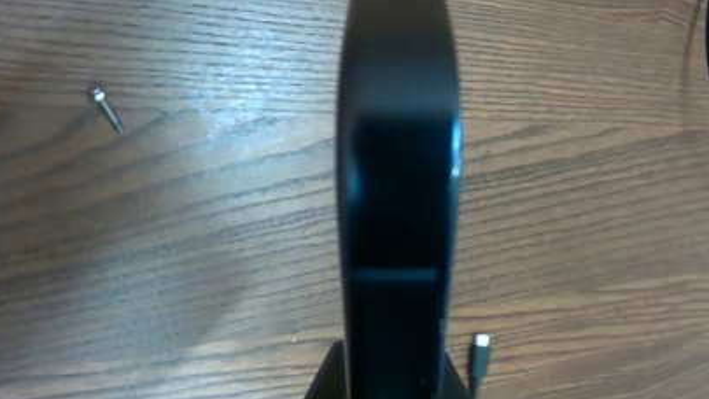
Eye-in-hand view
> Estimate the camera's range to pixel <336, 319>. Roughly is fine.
0.33 m.
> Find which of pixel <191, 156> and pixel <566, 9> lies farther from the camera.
Pixel <566, 9>.
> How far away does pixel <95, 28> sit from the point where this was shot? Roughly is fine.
0.27 m.
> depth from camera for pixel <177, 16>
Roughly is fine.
0.28 m.
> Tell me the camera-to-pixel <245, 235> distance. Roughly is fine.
0.31 m.
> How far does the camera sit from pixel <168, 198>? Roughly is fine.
0.29 m.
